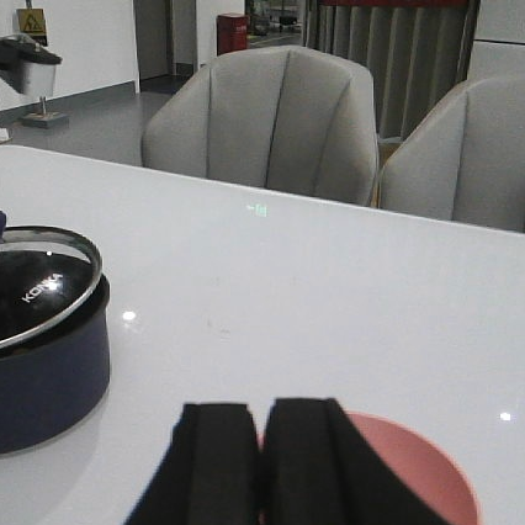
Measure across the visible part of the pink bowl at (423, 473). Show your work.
Actual size ~ 8.8 cm
Edges: (372, 415), (481, 524)
Size in the image = sqrt((481 - 372)**2 + (524 - 415)**2) = 154 px
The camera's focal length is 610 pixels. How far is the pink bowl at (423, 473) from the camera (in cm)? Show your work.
Depth = focal length * actual size / size in the image = 610 * 8.8 / 154 = 34.9 cm
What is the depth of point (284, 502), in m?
0.087
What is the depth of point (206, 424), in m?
0.105
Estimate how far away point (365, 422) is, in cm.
39.2
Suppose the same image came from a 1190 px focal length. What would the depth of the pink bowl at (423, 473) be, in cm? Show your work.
Depth = focal length * actual size / size in the image = 1190 * 8.8 / 154 = 68.0 cm
